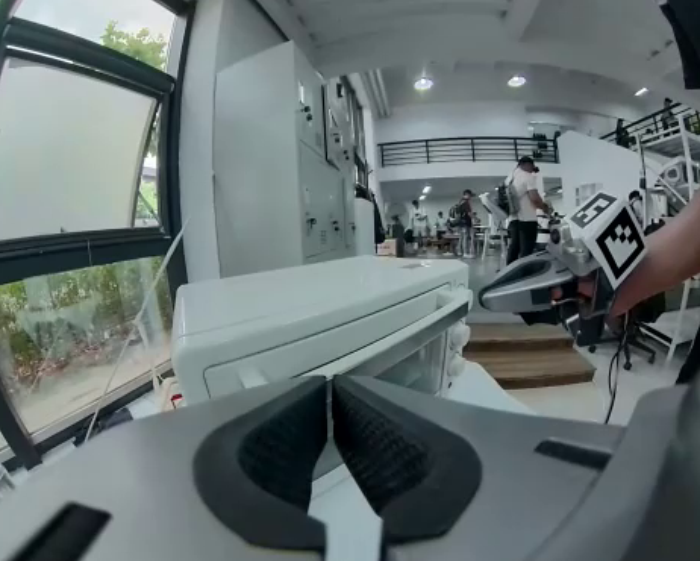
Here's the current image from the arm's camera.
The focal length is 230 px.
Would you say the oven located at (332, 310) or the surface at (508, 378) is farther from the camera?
the surface at (508, 378)

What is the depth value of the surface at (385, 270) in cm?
35.3 cm

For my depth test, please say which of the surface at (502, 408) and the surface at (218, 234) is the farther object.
the surface at (218, 234)

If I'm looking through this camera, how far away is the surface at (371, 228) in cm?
201.9 cm

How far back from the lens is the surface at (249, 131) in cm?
76.1 cm

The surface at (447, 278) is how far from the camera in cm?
34.1 cm

